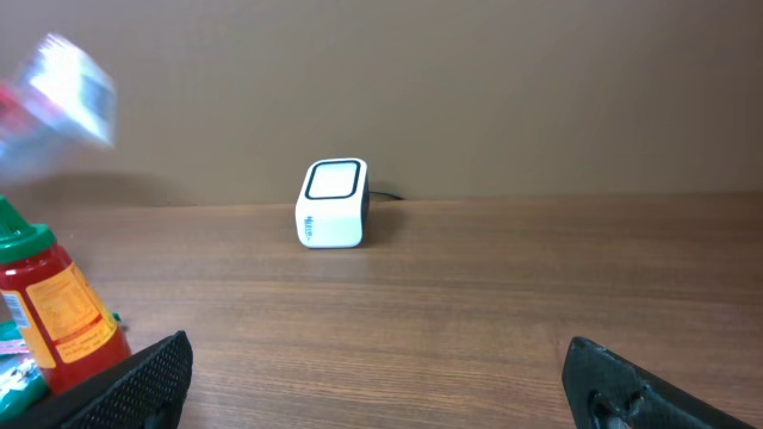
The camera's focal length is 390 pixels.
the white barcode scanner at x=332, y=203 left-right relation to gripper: left
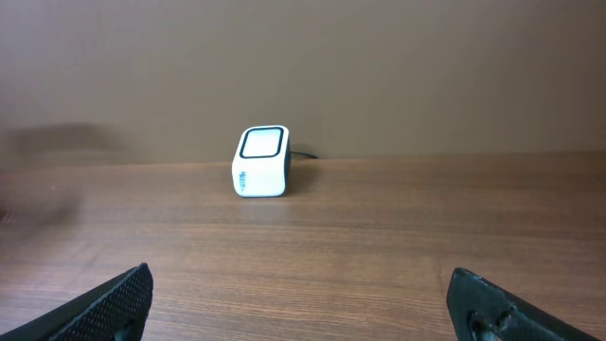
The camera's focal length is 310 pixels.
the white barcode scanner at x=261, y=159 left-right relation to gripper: left
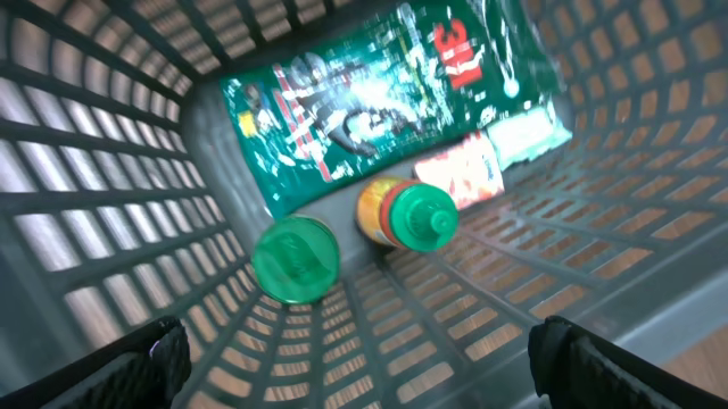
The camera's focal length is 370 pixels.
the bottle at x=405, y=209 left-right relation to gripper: right
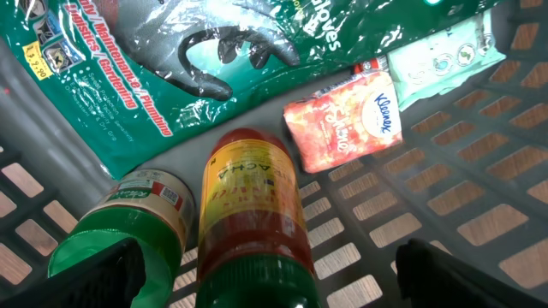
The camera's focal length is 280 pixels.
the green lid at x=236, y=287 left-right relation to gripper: left
